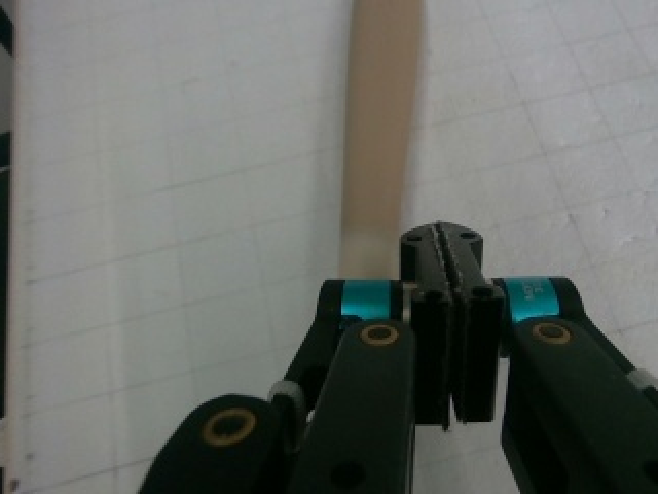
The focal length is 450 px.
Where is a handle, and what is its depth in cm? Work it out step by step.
Position in the image: (383, 114)
Endpoints: (346, 136), (409, 140)
Size in pixels = √((409 − 346)² + (140 − 136)²) = 63 px
True size ≈ 2.1 cm
Depth = focal length × true size ÷ size in pixels = 450 × 2.1 ÷ 63 = 15.0 cm
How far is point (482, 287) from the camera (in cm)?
7.8
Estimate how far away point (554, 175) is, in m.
0.141
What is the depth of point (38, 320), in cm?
13.2
